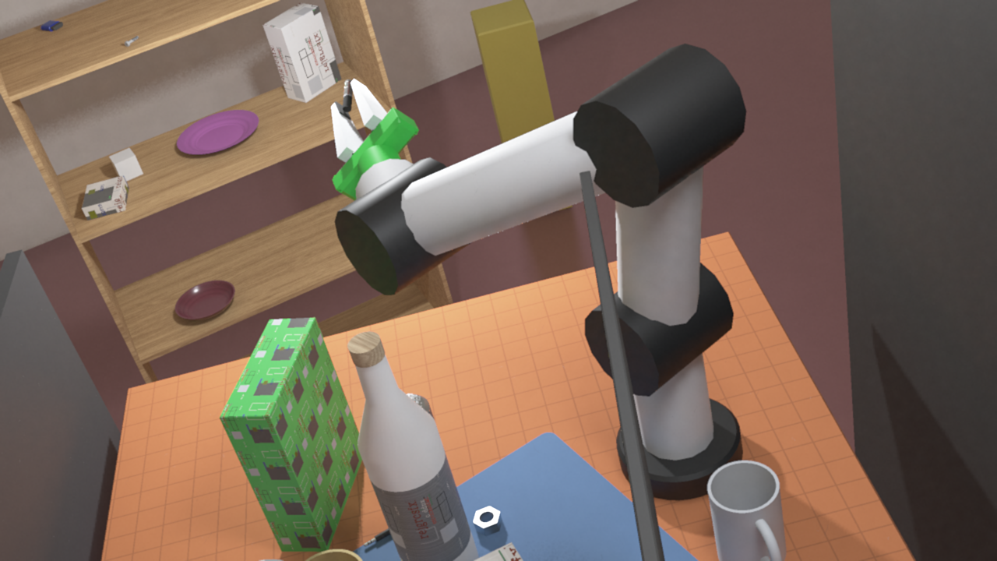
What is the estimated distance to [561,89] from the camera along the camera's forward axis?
3.579 m

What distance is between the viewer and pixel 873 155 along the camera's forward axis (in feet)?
4.794

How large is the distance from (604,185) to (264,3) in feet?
4.236

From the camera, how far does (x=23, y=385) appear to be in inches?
55.06

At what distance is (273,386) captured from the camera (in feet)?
4.050

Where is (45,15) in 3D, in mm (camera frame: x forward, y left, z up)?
(3207, 1180, 691)

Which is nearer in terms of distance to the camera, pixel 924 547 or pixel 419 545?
pixel 419 545

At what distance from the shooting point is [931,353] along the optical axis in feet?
4.725

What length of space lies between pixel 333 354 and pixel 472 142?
191.9 centimetres

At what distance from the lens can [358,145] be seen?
1.402 meters

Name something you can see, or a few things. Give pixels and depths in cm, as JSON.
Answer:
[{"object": "nut", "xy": [490, 525], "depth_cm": 127.6}, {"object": "battery", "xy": [347, 97], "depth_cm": 145.7}]

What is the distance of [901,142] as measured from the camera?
1357mm

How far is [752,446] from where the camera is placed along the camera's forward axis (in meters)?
1.309

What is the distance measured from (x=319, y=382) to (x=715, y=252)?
56.7 centimetres

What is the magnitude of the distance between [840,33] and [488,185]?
57.6 centimetres

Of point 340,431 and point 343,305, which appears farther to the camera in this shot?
point 343,305

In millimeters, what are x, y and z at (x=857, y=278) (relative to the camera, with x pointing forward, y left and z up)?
(1655, -483, 3)

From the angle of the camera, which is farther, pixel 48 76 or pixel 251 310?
pixel 251 310
